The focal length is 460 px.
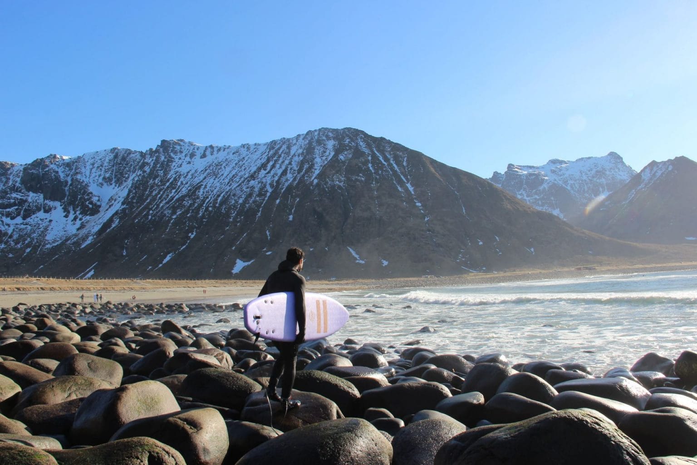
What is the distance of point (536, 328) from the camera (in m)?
18.8

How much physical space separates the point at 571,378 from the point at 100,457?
25.4 feet

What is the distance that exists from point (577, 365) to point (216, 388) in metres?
8.06

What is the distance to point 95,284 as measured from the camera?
7600 centimetres

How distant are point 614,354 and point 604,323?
303 inches

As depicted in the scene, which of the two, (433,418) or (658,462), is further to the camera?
(433,418)

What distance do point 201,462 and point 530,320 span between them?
67.1 feet

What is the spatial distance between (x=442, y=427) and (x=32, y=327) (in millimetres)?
16396

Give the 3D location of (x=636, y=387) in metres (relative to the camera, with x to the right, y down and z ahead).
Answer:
(4.43, 2.38, 7.07)

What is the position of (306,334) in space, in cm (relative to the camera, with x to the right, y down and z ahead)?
(-55, 132, 593)

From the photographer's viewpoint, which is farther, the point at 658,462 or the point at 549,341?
the point at 549,341

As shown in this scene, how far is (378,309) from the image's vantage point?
108ft

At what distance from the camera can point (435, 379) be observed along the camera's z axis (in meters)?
8.59

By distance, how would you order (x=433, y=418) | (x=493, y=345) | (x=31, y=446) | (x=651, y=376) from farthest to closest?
(x=493, y=345) > (x=651, y=376) > (x=433, y=418) > (x=31, y=446)

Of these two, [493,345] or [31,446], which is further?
[493,345]

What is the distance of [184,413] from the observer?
188 inches

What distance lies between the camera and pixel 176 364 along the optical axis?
886 cm

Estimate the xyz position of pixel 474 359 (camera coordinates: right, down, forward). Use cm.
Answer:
(323, 327, 1182)

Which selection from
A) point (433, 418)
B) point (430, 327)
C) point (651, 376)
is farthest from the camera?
point (430, 327)

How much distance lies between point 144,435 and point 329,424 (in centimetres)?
185

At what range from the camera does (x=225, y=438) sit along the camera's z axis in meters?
4.72

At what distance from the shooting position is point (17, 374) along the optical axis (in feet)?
24.4

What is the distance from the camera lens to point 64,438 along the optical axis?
5.29 metres
